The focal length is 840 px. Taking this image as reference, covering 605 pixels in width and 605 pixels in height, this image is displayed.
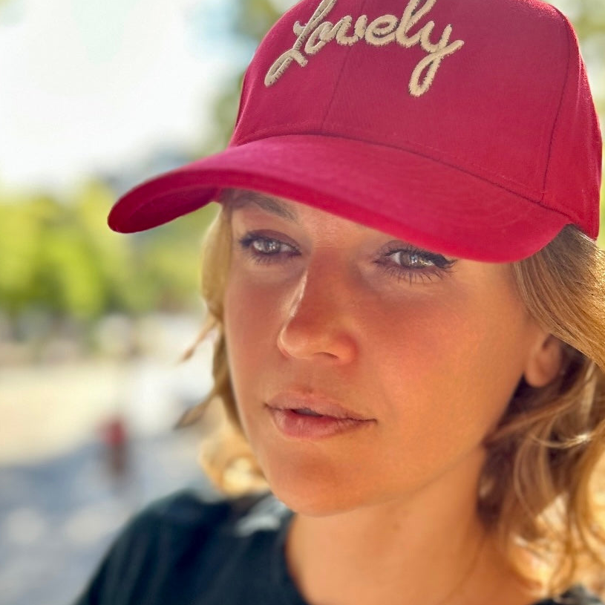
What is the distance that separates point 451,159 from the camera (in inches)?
27.9

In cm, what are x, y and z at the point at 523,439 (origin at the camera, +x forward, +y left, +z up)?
(91, -24, -15)

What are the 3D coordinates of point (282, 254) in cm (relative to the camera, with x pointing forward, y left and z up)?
(84, 2, 5)

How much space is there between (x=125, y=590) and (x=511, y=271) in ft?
2.08

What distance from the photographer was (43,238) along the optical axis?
1643cm

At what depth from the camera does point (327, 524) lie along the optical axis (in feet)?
3.06

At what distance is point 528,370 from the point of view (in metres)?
0.86

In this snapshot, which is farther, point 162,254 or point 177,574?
point 162,254

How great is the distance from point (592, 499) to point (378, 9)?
59 cm

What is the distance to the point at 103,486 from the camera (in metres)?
7.65

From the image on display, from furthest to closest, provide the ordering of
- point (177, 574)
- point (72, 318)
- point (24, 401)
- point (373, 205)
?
1. point (72, 318)
2. point (24, 401)
3. point (177, 574)
4. point (373, 205)

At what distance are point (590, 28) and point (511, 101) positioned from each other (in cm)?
630

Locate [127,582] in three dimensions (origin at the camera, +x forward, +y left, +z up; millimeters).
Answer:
(1065, 221, -353)

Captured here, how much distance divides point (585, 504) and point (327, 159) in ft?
1.68

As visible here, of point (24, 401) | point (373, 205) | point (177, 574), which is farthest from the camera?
point (24, 401)

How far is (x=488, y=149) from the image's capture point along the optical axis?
28.1 inches

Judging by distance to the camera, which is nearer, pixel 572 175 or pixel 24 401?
pixel 572 175

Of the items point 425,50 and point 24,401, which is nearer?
point 425,50

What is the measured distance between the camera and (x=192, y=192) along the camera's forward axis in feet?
2.84

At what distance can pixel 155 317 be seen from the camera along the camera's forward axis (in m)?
23.4

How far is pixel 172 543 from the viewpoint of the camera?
1080 millimetres

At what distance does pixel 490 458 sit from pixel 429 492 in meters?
0.11

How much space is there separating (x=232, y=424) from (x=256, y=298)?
0.32 m
